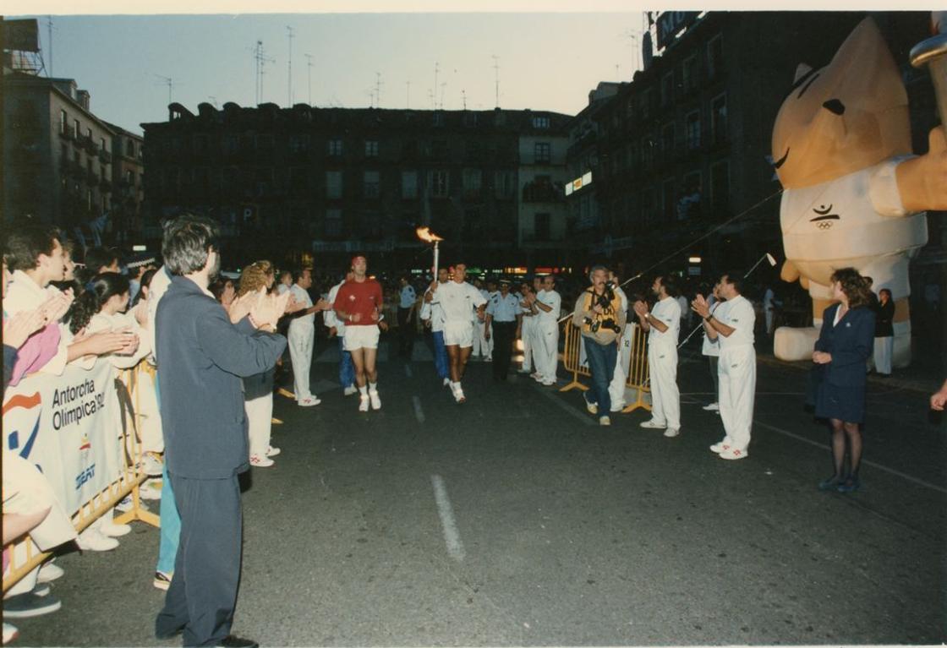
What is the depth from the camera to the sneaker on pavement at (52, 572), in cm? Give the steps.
Edges: (37, 581), (63, 570)
Physical span parallel to the image plane ≈ 17.7 cm
Apparent span = √((63 − 37)² + (581 − 570)²) = 28 px
Focal length ≈ 620 px
Depth = focal length × physical span ÷ apparent span = 620 × 17.7 ÷ 28 = 391.9 cm
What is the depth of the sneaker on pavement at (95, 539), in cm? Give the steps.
Edges: (76, 538), (119, 542)
Physical span parallel to the image plane ≈ 30.1 cm
Apparent span = √((119 − 76)² + (542 − 538)²) = 43 px
Depth = focal length × physical span ÷ apparent span = 620 × 30.1 ÷ 43 = 434.0 cm
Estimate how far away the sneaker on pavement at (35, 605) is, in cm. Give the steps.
Edges: (3, 609), (61, 600)
Physical span parallel to the image plane ≈ 32.7 cm
Apparent span = √((61 − 3)² + (609 − 600)²) = 59 px
Depth = focal length × physical span ÷ apparent span = 620 × 32.7 ÷ 59 = 343.6 cm
